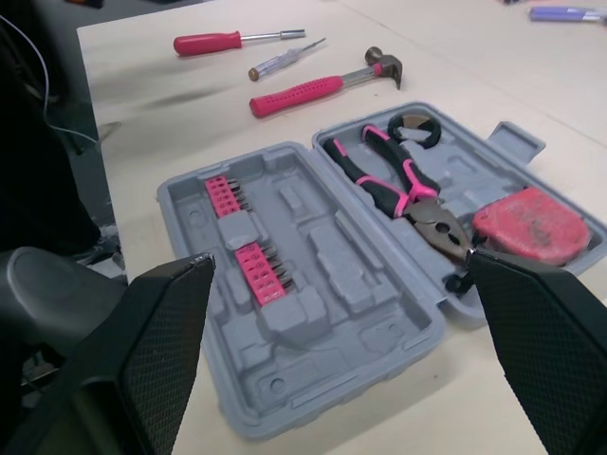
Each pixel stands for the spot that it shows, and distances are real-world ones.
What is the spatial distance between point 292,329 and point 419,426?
7.7 centimetres

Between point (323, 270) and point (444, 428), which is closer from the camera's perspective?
point (444, 428)

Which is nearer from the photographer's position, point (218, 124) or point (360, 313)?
point (360, 313)

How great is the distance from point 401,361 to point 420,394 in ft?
0.06

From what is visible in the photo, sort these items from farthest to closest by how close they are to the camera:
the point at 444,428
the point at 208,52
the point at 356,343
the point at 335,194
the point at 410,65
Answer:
the point at 208,52, the point at 410,65, the point at 335,194, the point at 356,343, the point at 444,428

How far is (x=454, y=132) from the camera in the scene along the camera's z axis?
0.31m

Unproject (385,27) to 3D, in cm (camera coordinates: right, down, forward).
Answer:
(11.5, -29.4, 53.1)

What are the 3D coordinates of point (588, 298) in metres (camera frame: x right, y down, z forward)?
(0.051, 0.012, 0.066)

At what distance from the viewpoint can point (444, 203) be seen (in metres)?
0.26

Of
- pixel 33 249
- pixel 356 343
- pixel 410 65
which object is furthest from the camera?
pixel 410 65

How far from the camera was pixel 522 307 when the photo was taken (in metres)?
0.08

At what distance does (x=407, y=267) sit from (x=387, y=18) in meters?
0.48

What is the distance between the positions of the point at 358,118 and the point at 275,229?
13.7cm

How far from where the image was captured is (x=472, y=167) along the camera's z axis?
29.0 centimetres

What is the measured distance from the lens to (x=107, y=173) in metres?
0.34

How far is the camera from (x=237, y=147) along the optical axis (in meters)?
0.35

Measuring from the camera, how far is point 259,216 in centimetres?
27.1

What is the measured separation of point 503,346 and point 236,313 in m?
0.16

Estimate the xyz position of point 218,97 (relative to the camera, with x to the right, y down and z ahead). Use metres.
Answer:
(-0.098, -0.151, 0.418)

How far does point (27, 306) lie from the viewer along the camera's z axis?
1.032 ft

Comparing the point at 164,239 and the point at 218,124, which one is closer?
the point at 164,239

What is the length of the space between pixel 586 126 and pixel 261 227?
0.30m

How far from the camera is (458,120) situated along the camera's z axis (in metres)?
0.35
